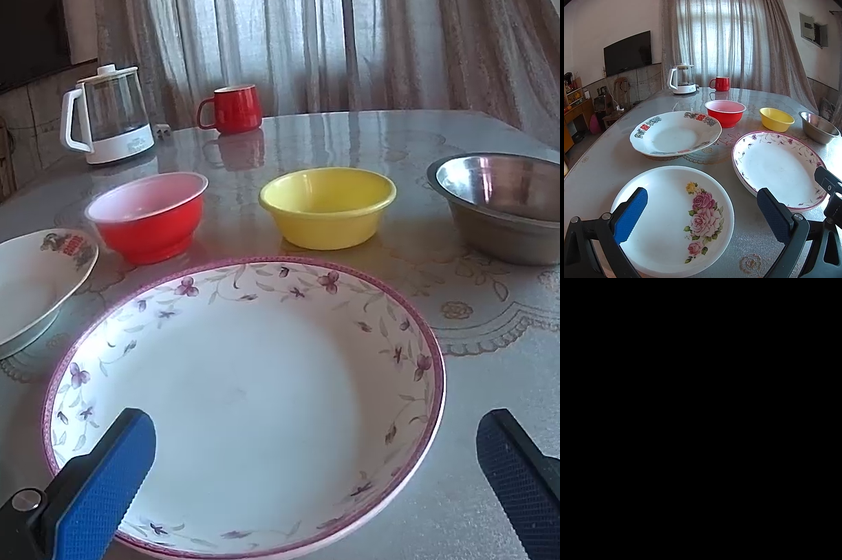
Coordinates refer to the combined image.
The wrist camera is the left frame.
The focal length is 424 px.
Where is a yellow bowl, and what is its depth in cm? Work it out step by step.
Position in the image: (326, 215)
Edges: (265, 210), (385, 210)
Size in the image = 385 − 265 = 120 px
Actual size ≈ 9.4 cm
Distance = focal length × actual size ÷ size in the image = 424 × 9.4 ÷ 120 = 33.2 cm
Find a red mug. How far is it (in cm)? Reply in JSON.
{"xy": [233, 108], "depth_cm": 72.0}
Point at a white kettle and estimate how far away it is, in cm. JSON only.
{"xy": [108, 120], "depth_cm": 63.5}
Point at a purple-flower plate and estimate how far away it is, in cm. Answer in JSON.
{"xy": [247, 401], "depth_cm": 21.1}
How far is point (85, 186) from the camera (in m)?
0.590
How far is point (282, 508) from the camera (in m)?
0.157
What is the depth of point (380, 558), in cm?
14.2
